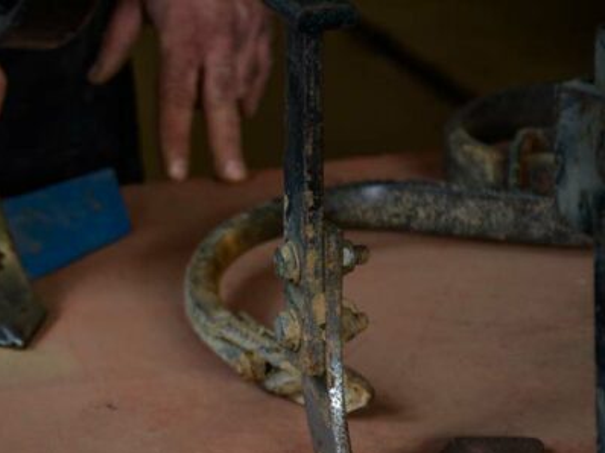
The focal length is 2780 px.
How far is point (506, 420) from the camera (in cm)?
181.5
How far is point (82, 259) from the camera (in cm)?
210.8
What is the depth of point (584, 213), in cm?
137.3
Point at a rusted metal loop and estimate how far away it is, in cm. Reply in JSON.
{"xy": [350, 215], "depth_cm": 210.0}
